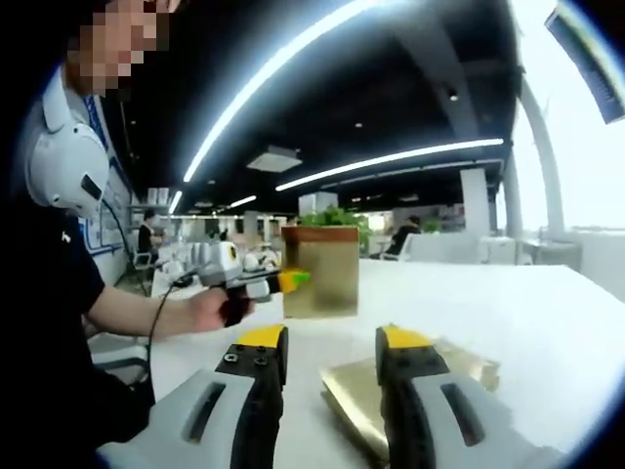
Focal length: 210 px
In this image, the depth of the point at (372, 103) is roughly 2.56 m.
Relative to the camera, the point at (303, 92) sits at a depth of 2.31 m.
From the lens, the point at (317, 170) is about 4.89 m away.
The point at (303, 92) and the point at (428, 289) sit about 2.80 m from each other.
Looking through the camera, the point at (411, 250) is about 1.29 m away.
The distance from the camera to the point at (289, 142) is 3.59 m.
